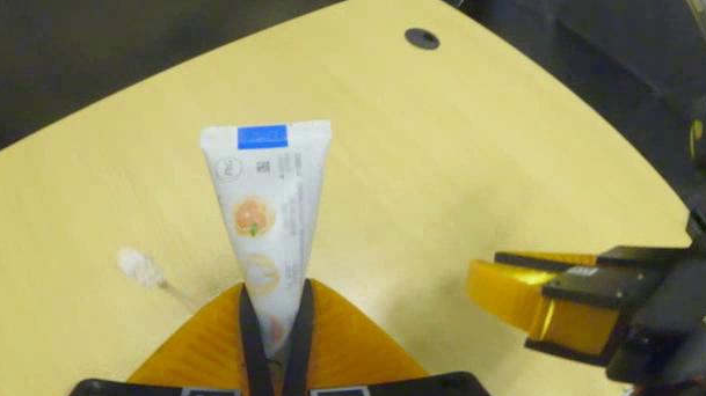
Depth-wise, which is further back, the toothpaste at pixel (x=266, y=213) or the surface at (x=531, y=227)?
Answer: The more distant is the surface at (x=531, y=227).
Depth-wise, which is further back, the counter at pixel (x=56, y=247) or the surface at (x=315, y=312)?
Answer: The more distant is the counter at pixel (x=56, y=247).
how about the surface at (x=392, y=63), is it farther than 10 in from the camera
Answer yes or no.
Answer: Yes
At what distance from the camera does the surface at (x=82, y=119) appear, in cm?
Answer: The depth is 34.6 cm.
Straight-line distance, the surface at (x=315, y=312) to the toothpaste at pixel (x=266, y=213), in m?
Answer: The distance is about 0.049 m.
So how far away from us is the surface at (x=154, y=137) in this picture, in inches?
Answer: Its depth is about 13.9 in.
